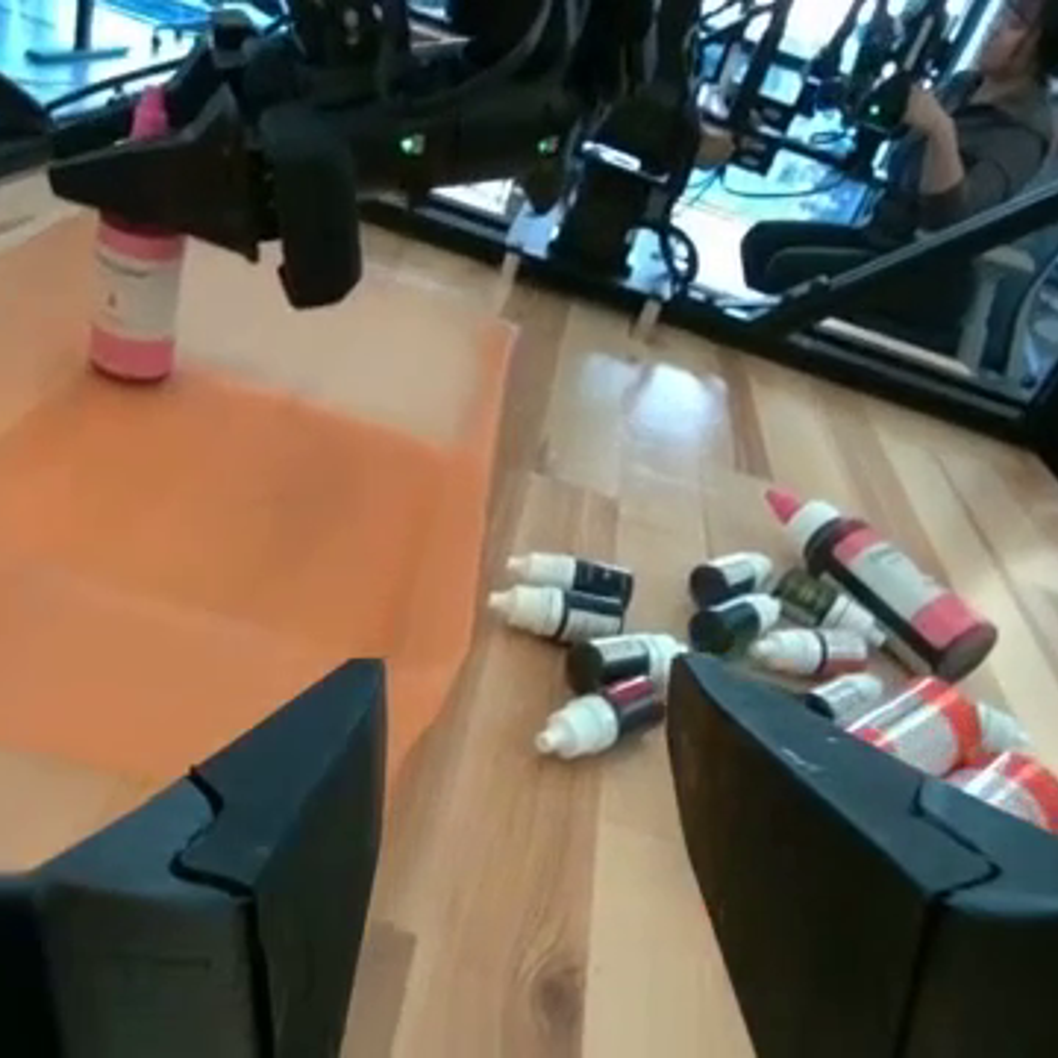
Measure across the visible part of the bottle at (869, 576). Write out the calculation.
True size ≈ 12.4 cm
Endpoints: (768, 492), (978, 667)
Size in pixels = √((978 - 768)² + (667 - 492)²) = 273 px
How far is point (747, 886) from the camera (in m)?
0.084
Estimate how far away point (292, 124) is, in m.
0.313
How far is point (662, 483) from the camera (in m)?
0.484
